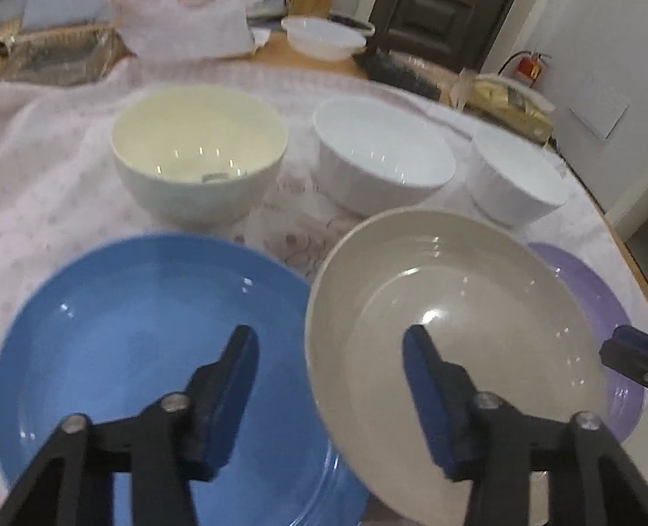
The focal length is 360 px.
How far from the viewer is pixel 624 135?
1.13m

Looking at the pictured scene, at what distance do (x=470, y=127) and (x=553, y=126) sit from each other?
0.496ft

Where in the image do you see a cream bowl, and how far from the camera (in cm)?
(197, 154), 26.3 cm

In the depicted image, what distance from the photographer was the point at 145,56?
323mm

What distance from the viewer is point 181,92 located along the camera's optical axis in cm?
22.6

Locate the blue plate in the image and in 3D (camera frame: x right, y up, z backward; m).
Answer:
(145, 371), at (-0.092, -0.057, -0.163)

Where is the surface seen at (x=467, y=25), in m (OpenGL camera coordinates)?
(0.870, 1.428, -1.689)

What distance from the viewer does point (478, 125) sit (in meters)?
0.44

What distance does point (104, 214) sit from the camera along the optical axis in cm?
21.5

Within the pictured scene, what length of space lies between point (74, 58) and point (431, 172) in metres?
0.46

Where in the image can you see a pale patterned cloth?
[10, 171]

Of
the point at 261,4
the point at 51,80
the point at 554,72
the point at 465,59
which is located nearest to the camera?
the point at 51,80

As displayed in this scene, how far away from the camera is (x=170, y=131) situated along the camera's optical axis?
236 millimetres

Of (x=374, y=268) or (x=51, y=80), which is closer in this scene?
(x=374, y=268)

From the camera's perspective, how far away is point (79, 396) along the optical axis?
14.2 cm

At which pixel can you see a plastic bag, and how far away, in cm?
[186,20], 30.3 cm

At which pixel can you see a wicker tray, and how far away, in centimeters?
[58,56], 31.5 centimeters

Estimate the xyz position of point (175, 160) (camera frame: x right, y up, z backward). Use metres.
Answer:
(-0.117, 0.079, -0.255)

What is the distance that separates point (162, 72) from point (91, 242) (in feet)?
0.85

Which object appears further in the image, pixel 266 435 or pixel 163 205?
pixel 163 205

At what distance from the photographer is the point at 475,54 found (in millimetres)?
1859

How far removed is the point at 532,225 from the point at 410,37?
6.311 ft

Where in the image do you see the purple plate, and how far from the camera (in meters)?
[607, 312], 0.277 meters
